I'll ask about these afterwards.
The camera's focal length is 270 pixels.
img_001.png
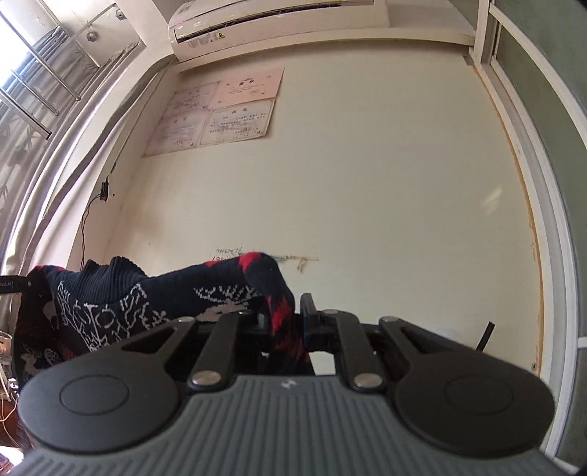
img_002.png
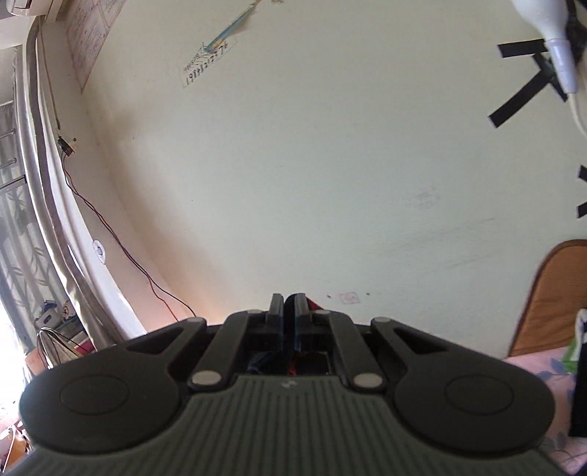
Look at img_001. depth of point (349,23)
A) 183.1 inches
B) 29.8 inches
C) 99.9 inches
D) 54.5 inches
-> B
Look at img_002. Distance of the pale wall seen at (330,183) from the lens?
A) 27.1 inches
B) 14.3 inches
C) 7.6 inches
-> B
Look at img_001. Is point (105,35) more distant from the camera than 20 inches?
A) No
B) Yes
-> B
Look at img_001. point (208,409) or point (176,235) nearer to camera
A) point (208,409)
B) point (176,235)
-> A
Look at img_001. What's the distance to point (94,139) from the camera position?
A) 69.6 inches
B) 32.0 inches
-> B
